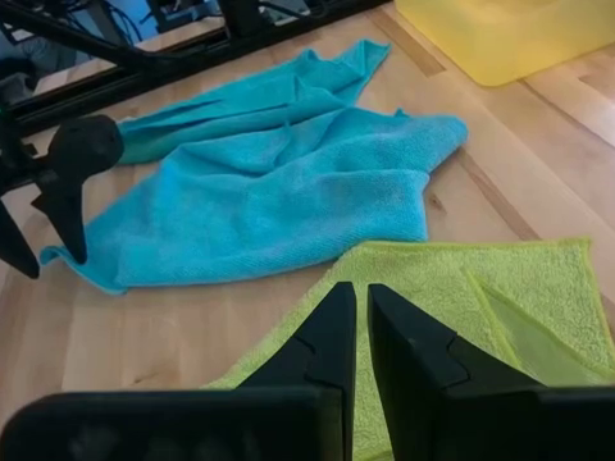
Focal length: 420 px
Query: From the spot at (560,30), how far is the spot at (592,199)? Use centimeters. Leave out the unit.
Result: 17.8
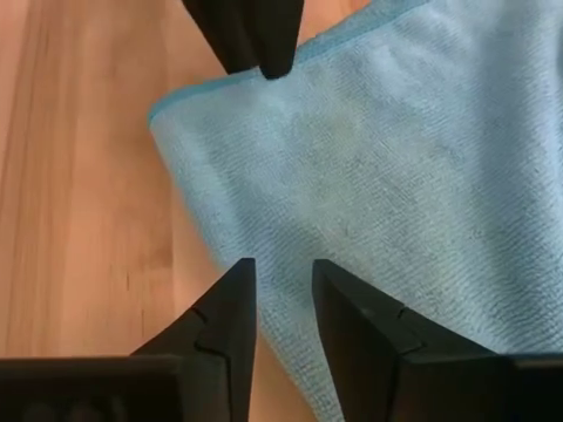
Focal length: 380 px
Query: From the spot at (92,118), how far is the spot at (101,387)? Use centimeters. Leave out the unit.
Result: 16.2
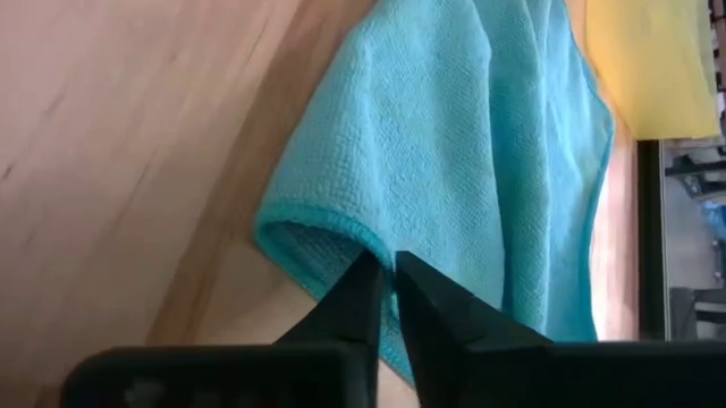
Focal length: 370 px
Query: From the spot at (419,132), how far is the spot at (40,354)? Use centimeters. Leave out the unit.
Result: 12.4
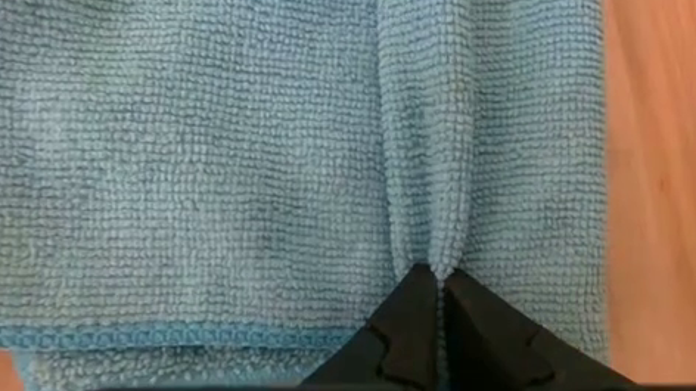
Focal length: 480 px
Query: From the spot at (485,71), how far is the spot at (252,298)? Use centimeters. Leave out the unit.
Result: 7.6
